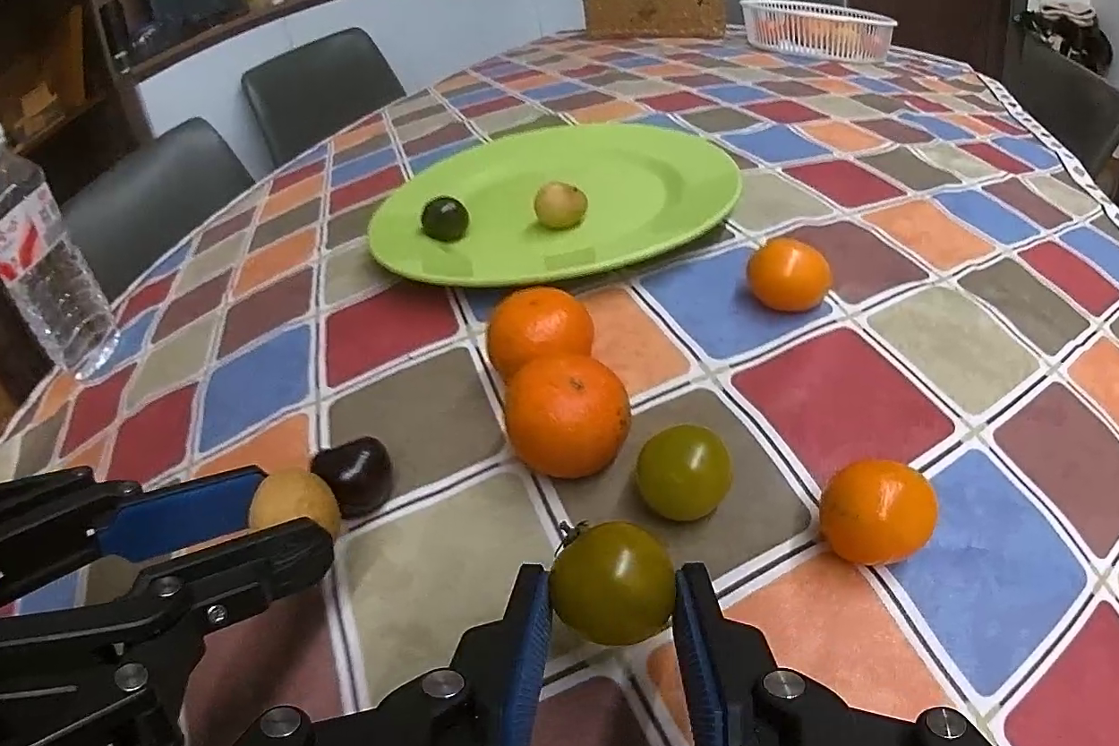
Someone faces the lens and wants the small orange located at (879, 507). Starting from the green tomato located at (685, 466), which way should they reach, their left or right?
left
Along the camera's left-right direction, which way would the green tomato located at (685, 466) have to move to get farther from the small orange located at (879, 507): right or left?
left
